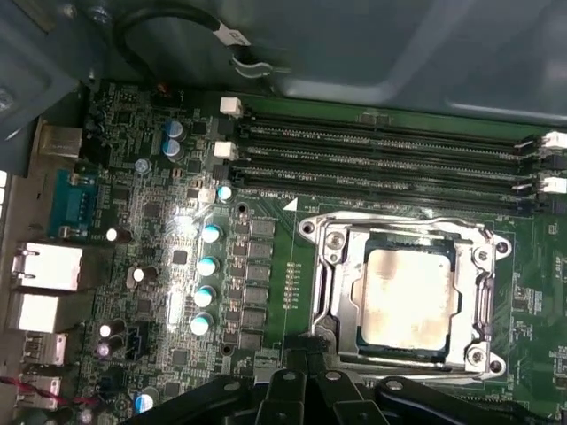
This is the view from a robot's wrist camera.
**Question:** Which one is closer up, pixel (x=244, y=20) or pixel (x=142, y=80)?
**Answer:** pixel (x=244, y=20)

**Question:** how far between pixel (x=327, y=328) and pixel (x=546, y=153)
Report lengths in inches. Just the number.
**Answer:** 5

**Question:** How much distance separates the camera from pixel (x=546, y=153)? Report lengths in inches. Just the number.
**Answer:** 6

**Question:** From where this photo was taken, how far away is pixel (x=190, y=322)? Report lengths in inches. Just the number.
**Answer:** 7

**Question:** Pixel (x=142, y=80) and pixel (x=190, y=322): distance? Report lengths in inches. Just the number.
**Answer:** 5

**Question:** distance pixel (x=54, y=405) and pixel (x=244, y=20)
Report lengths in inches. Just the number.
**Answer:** 7

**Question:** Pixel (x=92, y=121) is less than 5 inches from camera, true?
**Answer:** No

